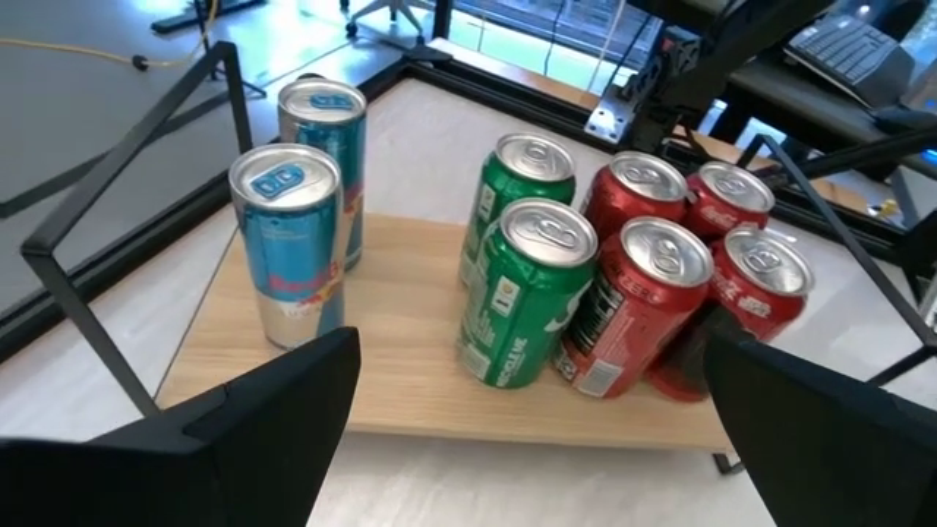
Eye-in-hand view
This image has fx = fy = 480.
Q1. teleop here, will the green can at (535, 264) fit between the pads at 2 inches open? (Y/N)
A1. N

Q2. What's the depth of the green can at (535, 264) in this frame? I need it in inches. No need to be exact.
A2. 10

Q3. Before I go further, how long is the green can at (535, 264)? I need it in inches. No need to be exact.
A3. 5

